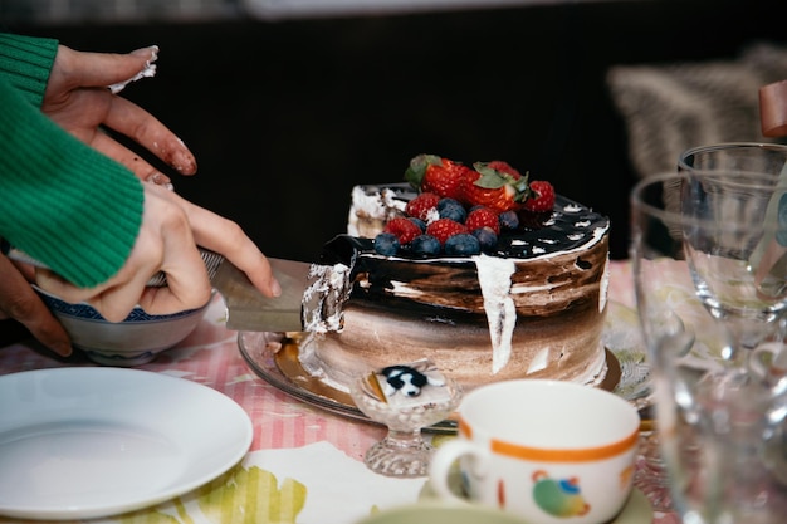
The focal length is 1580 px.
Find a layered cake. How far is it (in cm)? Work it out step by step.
Location: (460, 284)
Opposite edges: (304, 294), (606, 279)
Span in the image = sqrt((606 - 304)^2 + (294 - 279)^2) = 302 px
Actual span ≈ 18.8 cm
Depth = focal length * actual span / span in the image = 1580 * 18.8 / 302 = 98.4 cm
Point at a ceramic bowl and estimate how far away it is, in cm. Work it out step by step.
Location: (122, 333)
Opposite edges: (49, 309), (185, 337)
Span in the image = sqrt((185 - 49)^2 + (337 - 309)^2) = 139 px
Actual span ≈ 8.8 cm
Depth = focal length * actual span / span in the image = 1580 * 8.8 / 139 = 100.0 cm
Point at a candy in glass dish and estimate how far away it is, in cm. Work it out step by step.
Location: (404, 414)
Opposite edges: (392, 475), (415, 362)
Span in the image = sqrt((415 - 392)^2 + (475 - 362)^2) = 115 px
Actual span ≈ 6.4 cm
Depth = focal length * actual span / span in the image = 1580 * 6.4 / 115 = 87.9 cm
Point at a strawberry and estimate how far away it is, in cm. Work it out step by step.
Location: (495, 186)
Opposite edges: (463, 184), (529, 191)
Span in the image = sqrt((529 - 463)^2 + (191 - 184)^2) = 66 px
Actual span ≈ 4.5 cm
Depth = focal length * actual span / span in the image = 1580 * 4.5 / 66 = 107.7 cm
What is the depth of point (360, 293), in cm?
97.7
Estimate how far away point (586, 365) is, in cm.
101.9
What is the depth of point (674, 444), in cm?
73.2
